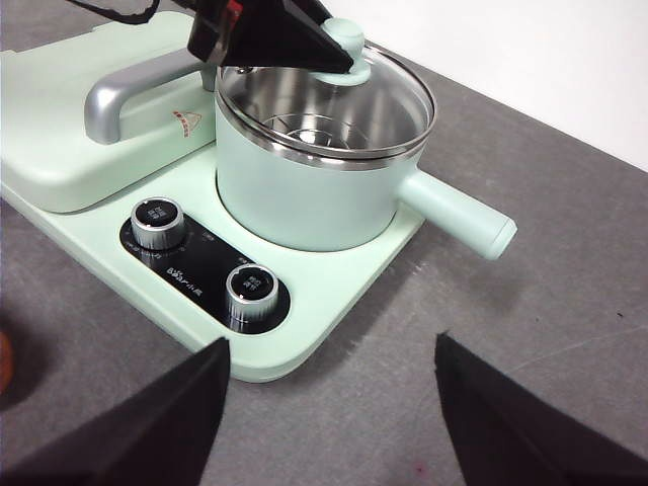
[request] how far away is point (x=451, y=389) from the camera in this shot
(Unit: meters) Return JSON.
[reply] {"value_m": 0.107}
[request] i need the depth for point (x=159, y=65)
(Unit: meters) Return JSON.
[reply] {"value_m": 0.341}
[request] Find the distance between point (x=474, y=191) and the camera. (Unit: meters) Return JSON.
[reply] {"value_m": 0.528}
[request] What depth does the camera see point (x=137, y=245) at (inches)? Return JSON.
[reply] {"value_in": 12.4}
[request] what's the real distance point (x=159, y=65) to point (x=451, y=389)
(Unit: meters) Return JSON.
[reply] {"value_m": 0.326}
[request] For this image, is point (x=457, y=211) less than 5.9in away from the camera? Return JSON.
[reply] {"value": false}
